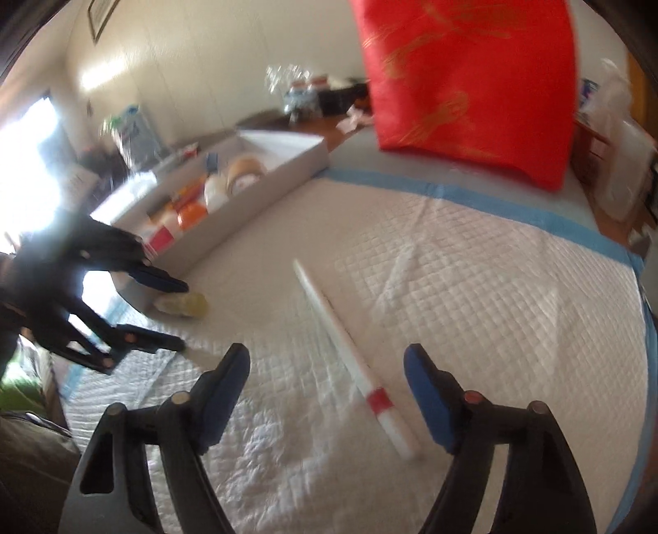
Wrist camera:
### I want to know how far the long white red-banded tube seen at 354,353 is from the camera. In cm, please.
15.1

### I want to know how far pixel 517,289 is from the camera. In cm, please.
15.2

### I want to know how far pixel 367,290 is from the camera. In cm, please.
18.0

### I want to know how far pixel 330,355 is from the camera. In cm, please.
15.5

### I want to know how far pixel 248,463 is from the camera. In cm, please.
11.6

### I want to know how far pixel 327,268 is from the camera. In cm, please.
20.0

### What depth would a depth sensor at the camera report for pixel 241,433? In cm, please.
12.9

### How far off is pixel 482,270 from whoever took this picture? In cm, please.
16.9

